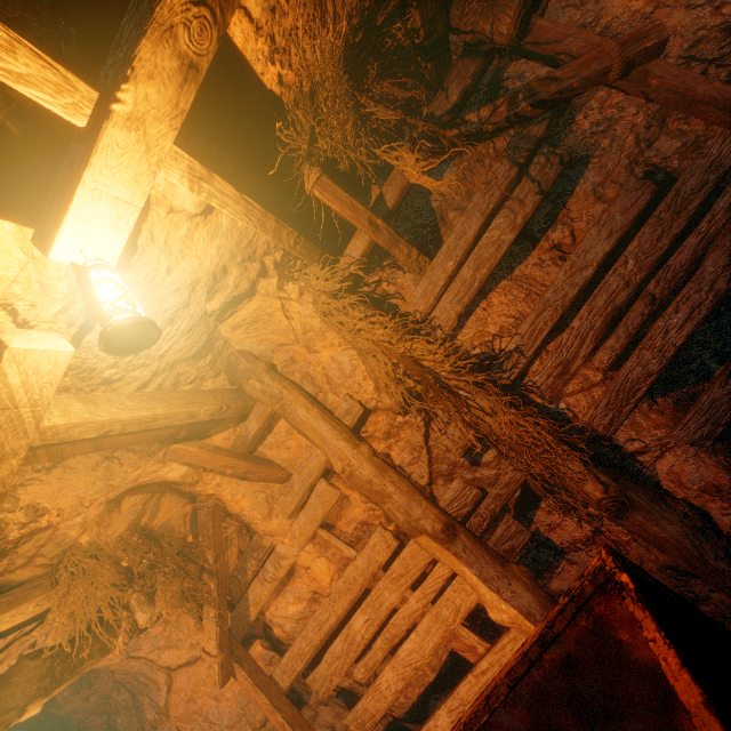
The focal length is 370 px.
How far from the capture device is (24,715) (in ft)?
9.44

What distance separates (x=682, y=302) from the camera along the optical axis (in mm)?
2734

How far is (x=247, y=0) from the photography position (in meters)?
1.96

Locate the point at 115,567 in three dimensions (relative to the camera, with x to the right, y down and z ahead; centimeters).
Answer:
(-231, 187, 339)

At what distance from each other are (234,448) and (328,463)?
3.32 feet

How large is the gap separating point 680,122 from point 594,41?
0.97 m

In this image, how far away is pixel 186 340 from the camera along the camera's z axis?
10.5 feet

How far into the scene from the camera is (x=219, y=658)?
3623mm

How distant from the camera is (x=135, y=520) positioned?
3.68 meters

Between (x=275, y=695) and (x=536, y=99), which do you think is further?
(x=275, y=695)

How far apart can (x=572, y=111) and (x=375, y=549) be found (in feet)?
14.4

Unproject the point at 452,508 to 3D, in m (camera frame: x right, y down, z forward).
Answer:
(0.77, 1.27, 3.23)

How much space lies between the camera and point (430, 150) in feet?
9.82

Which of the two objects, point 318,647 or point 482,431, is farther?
point 318,647

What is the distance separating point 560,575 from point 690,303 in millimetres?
2497

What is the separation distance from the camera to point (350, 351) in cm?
364

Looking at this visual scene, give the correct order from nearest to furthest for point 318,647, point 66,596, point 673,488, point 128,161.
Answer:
point 128,161 < point 673,488 < point 66,596 < point 318,647

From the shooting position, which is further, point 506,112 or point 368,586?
point 368,586

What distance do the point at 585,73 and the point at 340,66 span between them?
1747 mm

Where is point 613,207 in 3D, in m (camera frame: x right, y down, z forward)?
(1.97, -1.25, 2.89)

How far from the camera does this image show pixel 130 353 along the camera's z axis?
164cm

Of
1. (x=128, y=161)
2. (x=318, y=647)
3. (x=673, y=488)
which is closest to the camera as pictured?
(x=128, y=161)

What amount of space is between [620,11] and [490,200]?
6.47 feet
